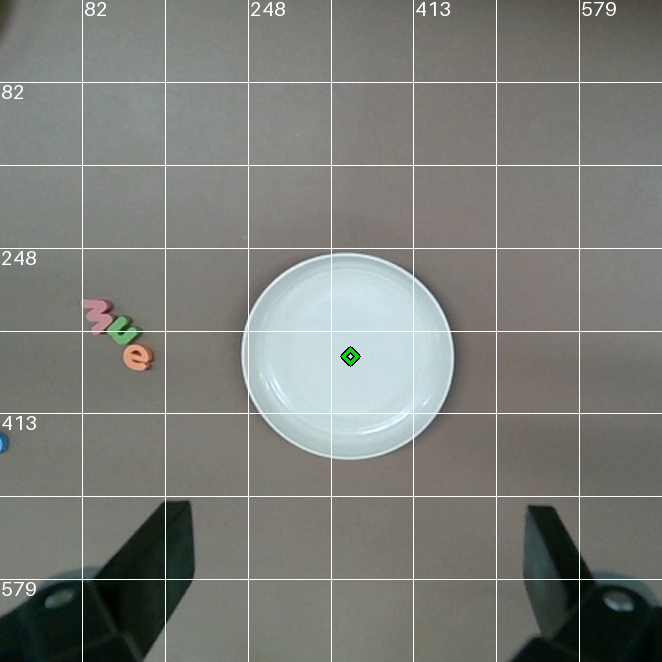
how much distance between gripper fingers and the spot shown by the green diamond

39.2 cm

